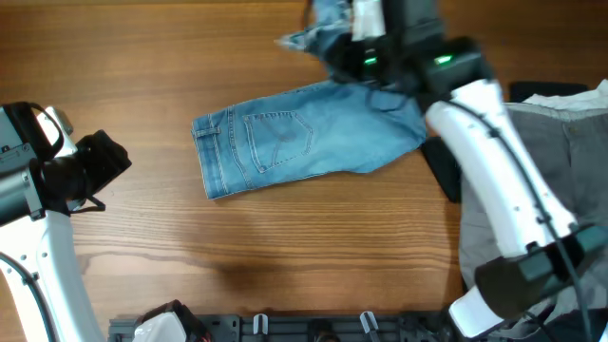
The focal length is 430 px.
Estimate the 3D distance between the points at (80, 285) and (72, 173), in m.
0.164
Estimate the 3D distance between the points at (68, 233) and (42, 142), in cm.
12.7
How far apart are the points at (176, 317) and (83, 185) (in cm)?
25.7
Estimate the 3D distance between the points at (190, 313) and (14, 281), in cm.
36.8
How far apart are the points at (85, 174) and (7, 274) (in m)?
0.187
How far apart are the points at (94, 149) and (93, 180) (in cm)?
4.3
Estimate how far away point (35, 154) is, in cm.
47.8
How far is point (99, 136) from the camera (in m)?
0.620
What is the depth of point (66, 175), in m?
0.525
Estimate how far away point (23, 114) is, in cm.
49.7
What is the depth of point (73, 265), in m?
0.442
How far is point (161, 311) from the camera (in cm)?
68.5
